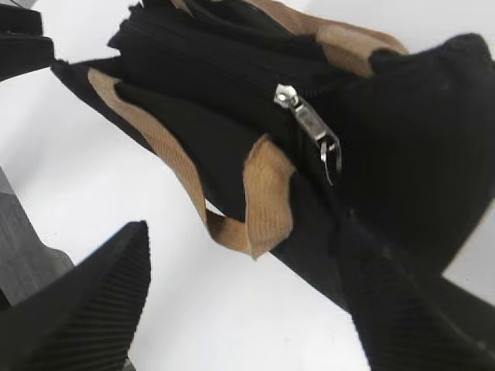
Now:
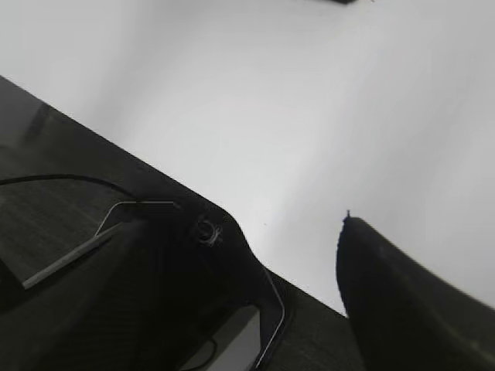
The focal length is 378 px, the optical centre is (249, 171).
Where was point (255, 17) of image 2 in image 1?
[276, 294]
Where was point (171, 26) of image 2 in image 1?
[201, 274]
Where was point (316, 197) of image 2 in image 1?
out of view
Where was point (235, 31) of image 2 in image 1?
[255, 302]
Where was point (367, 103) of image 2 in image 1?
out of view
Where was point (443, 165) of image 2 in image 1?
out of view
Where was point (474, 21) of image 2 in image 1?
out of view
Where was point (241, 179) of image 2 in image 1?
out of view
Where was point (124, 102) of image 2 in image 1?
[148, 336]
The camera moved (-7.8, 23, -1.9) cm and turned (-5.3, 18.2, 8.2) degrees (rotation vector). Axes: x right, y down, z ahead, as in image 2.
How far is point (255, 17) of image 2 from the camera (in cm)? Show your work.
Same point in image 1: (276, 294)
Lens distortion: small
With the camera's turn undone = (276, 294) rotated by (5.3, -18.2, -8.2) degrees = (170, 262)
Disparity in y = 262 - 17 = 245 px
Pixels from centre = 262 - 171 = 91 px
Depth = (focal length · move down - pixels from centre · move ahead) / disparity = (378 · 23 - 91 · (-1.9)) / 245 = (8694 - (-172.9)) / 245 = 8866.9 / 245 = 36.2 cm
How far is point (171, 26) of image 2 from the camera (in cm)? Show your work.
Same point in image 1: (201, 274)
Lens distortion: small
With the camera's turn undone = (201, 274) rotated by (5.3, -18.2, -8.2) degrees = (87, 260)
Disparity in y = 260 - 26 = 234 px
Pixels from centre = 260 - 171 = 89 px
Depth = (focal length · move down - pixels from centre · move ahead) / disparity = (378 · 23 - 89 · (-1.9)) / 234 = (8694 - (-169.1)) / 234 = 8863.1 / 234 = 37.9 cm
